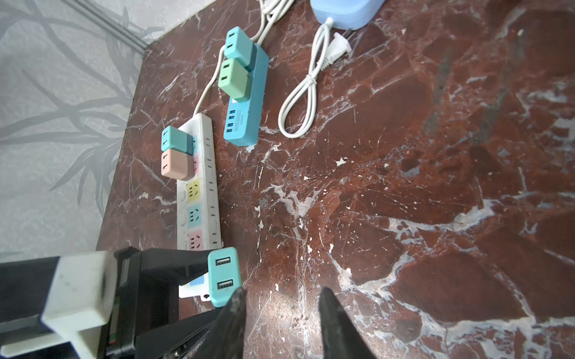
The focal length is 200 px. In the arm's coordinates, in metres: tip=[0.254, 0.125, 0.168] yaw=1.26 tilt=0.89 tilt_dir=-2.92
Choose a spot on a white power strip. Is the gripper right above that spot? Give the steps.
White power strip: pixel (210, 173)
Going straight down, the gripper lands at: (355, 262)
Offset right in the picture ≈ -0.232 m
Offset up in the picture ≈ 0.131 m
Picture right, in the arm's axes = (cos(yaw), sin(yaw)) = (cos(1.26), sin(1.26)) = (0.306, 0.952)
Picture up, in the arm's axes = (-sin(yaw), cos(yaw)) = (-0.952, 0.306)
Move = offset right × picture right + offset up × picture up = -0.232 × (0.306, 0.952) + 0.131 × (-0.952, 0.306) = (-0.196, -0.181) m
Goal = tip + move = (0.254, 0.125) + (-0.196, -0.181) = (0.058, -0.056) m
Distance to move = √((-0.196)² + (-0.181)²) = 0.267 m
Lined up (within 0.02 m)? 0.267 ≥ 0.02, so no
